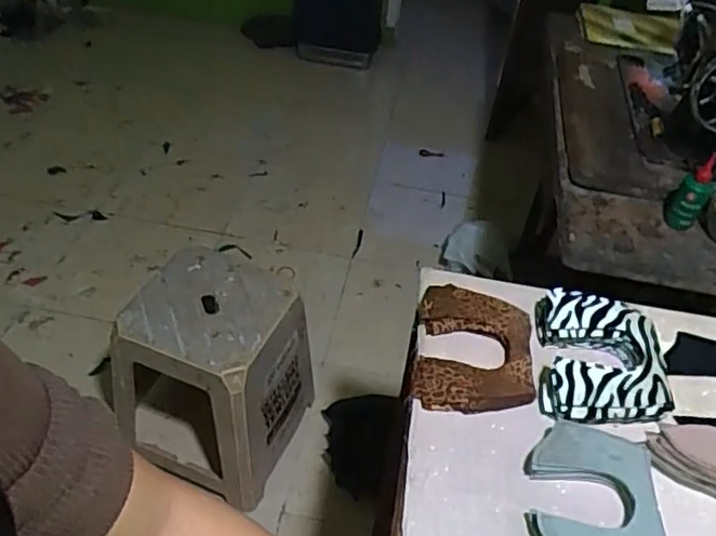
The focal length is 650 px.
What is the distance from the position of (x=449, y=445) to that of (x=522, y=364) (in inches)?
5.27

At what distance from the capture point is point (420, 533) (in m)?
0.59

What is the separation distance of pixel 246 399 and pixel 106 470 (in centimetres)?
82.8

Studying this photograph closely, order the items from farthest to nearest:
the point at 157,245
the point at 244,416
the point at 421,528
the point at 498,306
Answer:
the point at 157,245 → the point at 244,416 → the point at 498,306 → the point at 421,528

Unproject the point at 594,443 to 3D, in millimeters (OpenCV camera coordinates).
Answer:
(238, 177, 650)

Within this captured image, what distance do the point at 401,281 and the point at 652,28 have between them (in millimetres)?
863

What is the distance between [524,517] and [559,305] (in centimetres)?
25.3

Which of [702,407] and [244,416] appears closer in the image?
[702,407]

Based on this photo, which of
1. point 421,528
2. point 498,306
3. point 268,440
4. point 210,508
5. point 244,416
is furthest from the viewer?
point 268,440

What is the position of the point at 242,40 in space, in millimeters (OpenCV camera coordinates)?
(-472, -932, 2644)

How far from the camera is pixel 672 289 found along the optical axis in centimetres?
87.9

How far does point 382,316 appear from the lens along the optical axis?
1770 millimetres

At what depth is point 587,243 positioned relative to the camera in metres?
0.91

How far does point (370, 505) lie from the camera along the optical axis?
1344 mm

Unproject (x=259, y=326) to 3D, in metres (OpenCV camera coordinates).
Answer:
(-0.182, 0.109, 1.190)

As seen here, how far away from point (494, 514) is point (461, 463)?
0.06 meters

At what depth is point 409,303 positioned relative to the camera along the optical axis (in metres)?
1.79

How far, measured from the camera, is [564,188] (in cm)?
101.6

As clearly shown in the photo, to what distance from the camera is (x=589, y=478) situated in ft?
2.07

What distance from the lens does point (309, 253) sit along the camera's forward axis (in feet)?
6.15

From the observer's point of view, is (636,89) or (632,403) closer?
(632,403)

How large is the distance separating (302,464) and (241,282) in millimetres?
423
